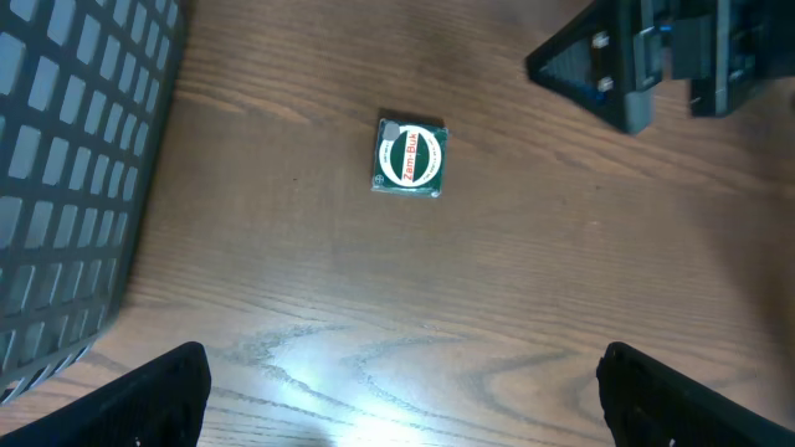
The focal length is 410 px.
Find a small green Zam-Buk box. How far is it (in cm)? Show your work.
Position in the image: (413, 143)
Endpoints: (405, 194), (414, 123)
Size in the image = sqrt((414 - 405)**2 + (194 - 123)**2) = 72 px
Real size ~ 6.5 cm
Depth = focal length * real size / size in the image = 410 * 6.5 / 72 = 37.0 cm
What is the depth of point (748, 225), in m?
0.415
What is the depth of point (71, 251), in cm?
25.3
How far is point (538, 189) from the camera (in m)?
0.396
